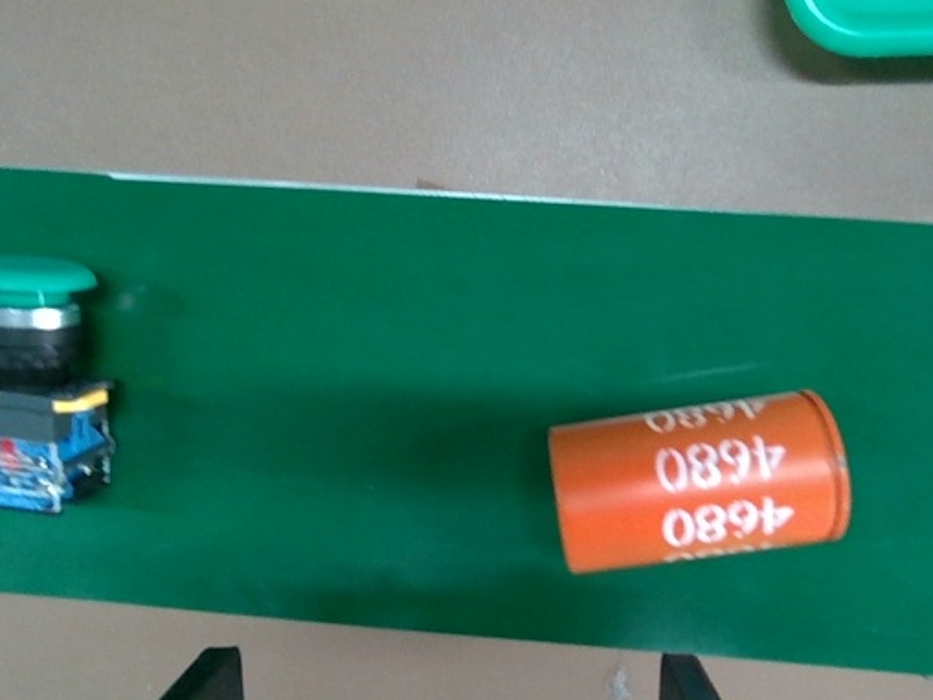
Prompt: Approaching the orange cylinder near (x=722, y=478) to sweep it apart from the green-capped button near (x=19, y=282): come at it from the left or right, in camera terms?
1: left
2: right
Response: 1

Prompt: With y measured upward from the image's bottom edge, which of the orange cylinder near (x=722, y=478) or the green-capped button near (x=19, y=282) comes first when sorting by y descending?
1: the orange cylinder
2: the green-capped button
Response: 2

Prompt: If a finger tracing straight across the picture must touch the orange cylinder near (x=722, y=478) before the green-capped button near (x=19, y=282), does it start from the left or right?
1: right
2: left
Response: 1

